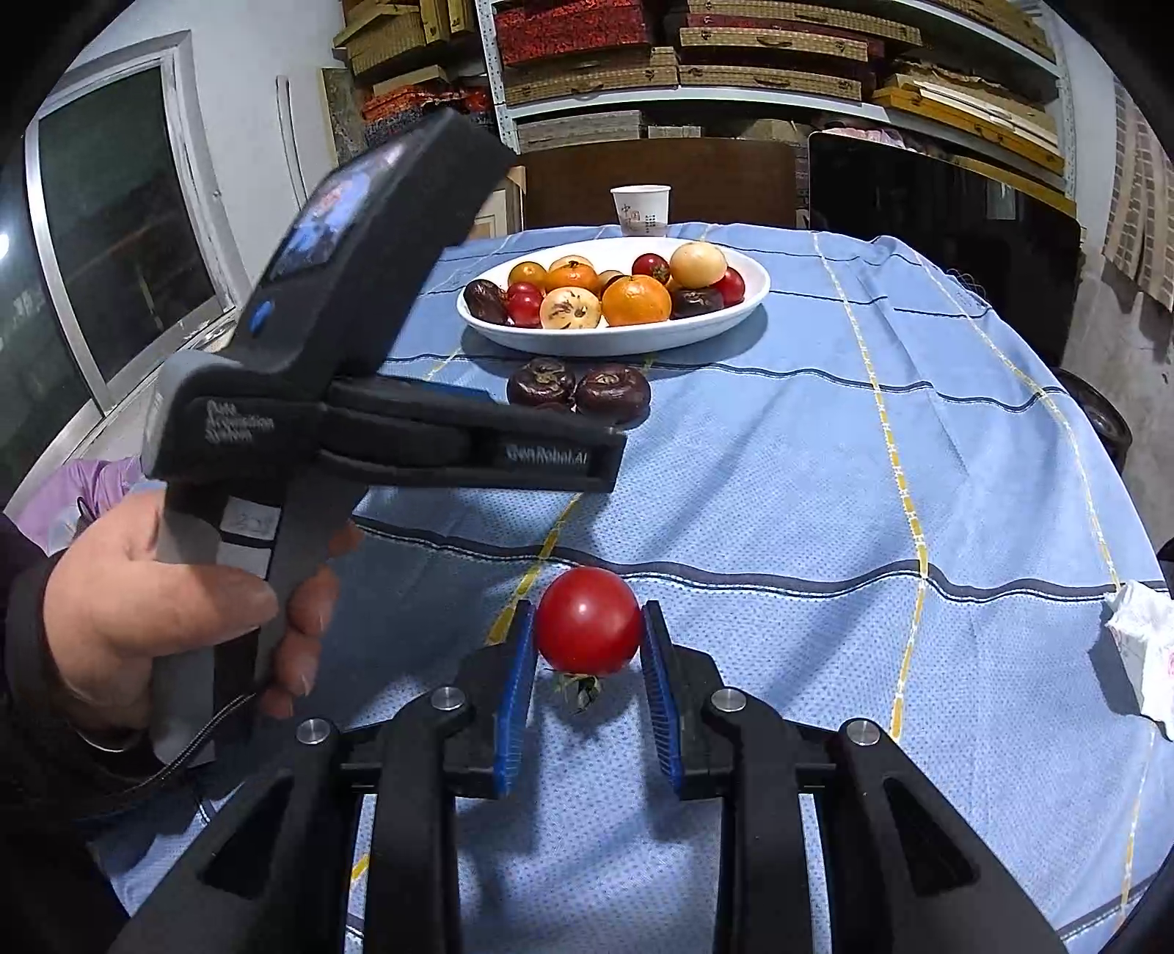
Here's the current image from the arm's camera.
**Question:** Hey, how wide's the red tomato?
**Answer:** 3 cm.

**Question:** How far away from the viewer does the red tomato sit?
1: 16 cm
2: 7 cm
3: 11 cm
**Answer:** 3

